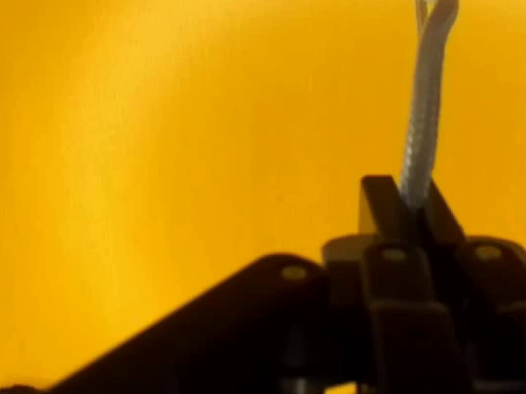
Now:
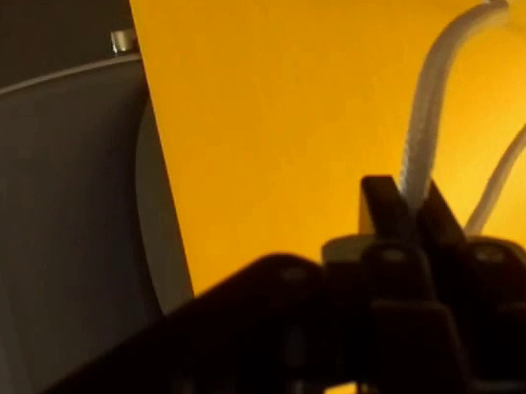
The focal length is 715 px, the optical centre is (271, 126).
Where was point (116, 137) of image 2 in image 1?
out of view
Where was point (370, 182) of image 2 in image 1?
on the gripper
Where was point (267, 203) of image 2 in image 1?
out of view
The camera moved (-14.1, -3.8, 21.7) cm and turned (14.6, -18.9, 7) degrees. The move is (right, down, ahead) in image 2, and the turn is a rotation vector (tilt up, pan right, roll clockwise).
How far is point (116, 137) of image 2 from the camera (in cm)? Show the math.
In image 1: out of view, so can't triangulate
Depth by eye ≈ 72.1 cm
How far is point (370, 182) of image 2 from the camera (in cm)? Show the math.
In image 1: it moves with the camera, so can't triangulate
Depth by eye ≈ 16.5 cm
